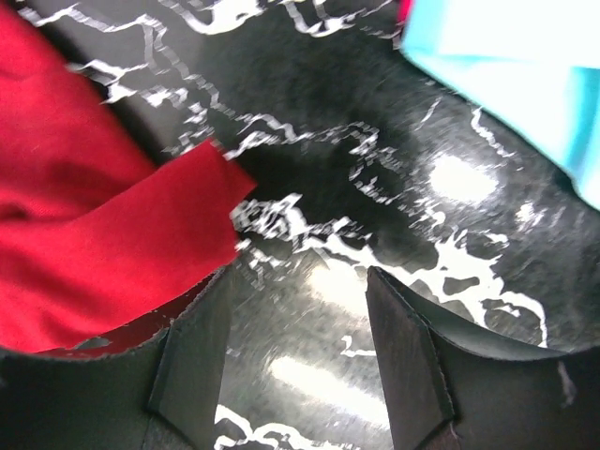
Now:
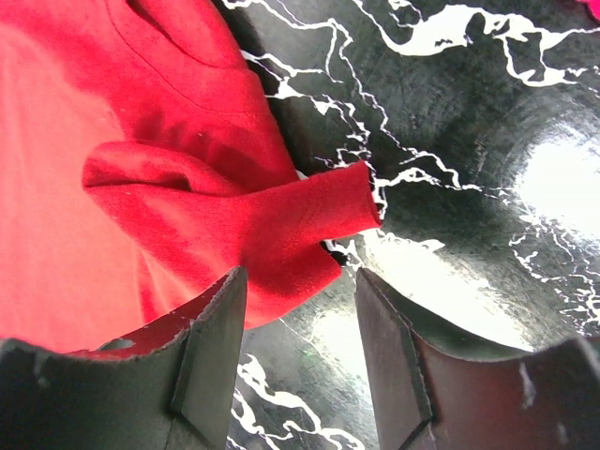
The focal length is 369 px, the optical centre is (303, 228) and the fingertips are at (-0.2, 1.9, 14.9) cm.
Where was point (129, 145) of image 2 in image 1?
out of view
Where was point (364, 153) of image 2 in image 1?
[205, 132]
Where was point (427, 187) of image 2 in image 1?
[267, 149]
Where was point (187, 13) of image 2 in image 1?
out of view
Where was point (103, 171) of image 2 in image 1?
out of view
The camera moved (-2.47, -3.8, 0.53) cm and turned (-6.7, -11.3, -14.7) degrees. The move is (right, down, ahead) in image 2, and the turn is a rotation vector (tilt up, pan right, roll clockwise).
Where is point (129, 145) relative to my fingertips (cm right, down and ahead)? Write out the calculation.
Same point in image 1: out of view, so can't triangulate
Estimated depth: about 15.7 cm
Right of the camera = (x - centre x) * depth / focal length = (129 - 303) * 15.7 / 369 = -7.4 cm
Down from the camera = (y - centre y) * depth / focal length = (145 - 228) * 15.7 / 369 = -3.5 cm
From the fingertips = (right, down, depth) - fingertips = (-7.4, -3.5, 15.7) - (-0.2, 1.9, 14.9) = (-7.2, -5.4, 0.8) cm
Would closing now pinch that exact spot? no
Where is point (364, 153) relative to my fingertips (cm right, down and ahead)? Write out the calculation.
Same point in image 1: (205, 132)
Lens distortion: small
Corrected for the turn = (205, 132) rotated by (6.7, 11.3, 14.7) degrees = (310, 75)
Disparity in y = 75 - 153 = -78 px
Pixels from centre = 75 - 228 = -153 px
Depth = (focal length * move down - pixels from centre * move ahead) / disparity = (369 * (-3.8) - (-153) * 0.53) / (-78) = (-1402.2 - (-81.09)) / (-78) = -1321.11 / (-78) = 16.9 cm
Right of the camera = (x - centre x) * depth / focal length = (364 - 303) * 16.9 / 369 = 2.8 cm
Down from the camera = (y - centre y) * depth / focal length = (153 - 228) * 16.9 / 369 = -3.4 cm
From the fingertips = (right, down, depth) - fingertips = (2.8, -3.4, 16.9) - (-0.2, 1.9, 14.9) = (3.0, -5.3, 2.0) cm
Would closing now pinch that exact spot? no
